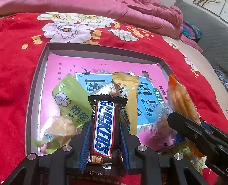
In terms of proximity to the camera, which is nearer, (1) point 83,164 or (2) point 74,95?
(1) point 83,164

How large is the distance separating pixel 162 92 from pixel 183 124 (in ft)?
0.541

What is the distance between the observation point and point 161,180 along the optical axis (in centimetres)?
4.9

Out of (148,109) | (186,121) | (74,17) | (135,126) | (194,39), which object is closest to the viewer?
(186,121)

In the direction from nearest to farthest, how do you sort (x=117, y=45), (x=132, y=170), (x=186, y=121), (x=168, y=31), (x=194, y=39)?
(x=132, y=170) → (x=186, y=121) → (x=117, y=45) → (x=168, y=31) → (x=194, y=39)

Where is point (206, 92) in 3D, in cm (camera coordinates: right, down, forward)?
(34.4, 0.0, 34.7)

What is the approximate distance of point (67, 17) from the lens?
1.203 feet

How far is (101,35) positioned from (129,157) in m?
0.327

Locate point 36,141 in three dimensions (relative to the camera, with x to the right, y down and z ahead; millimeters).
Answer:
(-85, 54, 104)

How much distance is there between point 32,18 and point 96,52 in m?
0.314

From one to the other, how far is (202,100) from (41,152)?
1.410 ft

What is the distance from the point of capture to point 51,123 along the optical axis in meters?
0.116

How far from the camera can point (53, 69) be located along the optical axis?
0.195m

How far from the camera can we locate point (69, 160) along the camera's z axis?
0.067 metres

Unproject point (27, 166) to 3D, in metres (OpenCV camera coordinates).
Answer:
(-0.053, 0.046, 0.050)

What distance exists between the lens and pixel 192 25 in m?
1.180

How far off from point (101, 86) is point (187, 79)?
0.303 m

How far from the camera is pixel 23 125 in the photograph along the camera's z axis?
12.3 cm

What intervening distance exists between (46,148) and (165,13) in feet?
3.399

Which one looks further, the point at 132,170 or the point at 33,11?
the point at 33,11

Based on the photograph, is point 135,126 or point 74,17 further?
point 74,17

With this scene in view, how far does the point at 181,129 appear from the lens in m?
0.111

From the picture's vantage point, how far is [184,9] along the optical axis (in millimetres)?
1367
